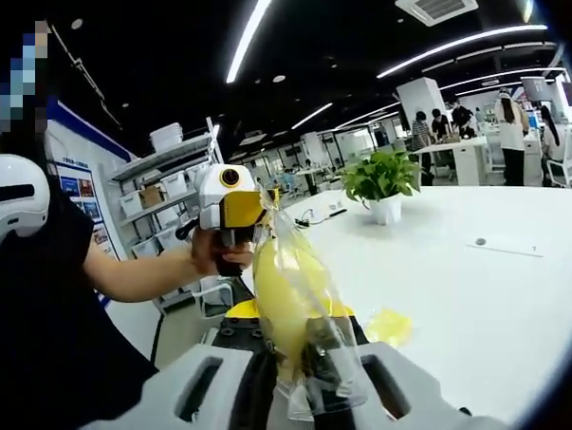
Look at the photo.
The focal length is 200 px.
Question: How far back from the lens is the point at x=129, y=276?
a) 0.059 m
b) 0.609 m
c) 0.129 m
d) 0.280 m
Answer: d)

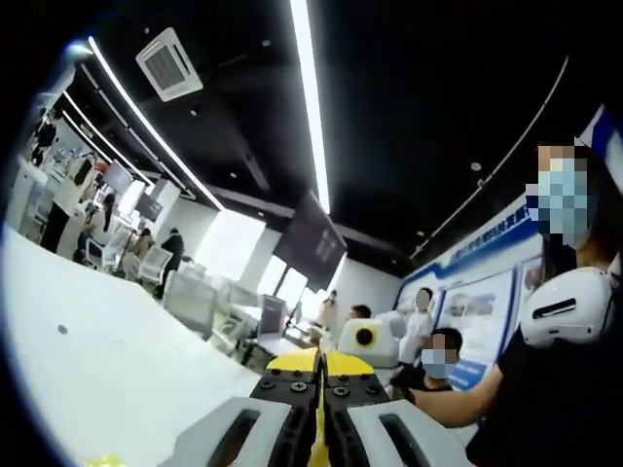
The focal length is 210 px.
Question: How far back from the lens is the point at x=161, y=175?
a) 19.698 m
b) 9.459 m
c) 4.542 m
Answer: c)

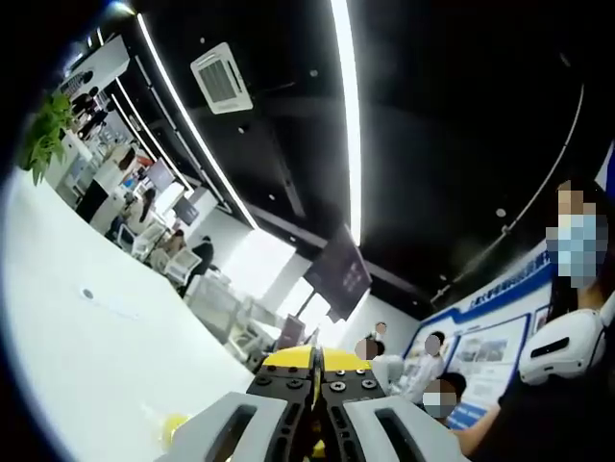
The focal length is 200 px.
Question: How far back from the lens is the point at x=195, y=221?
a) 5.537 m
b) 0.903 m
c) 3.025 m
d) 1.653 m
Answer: a)

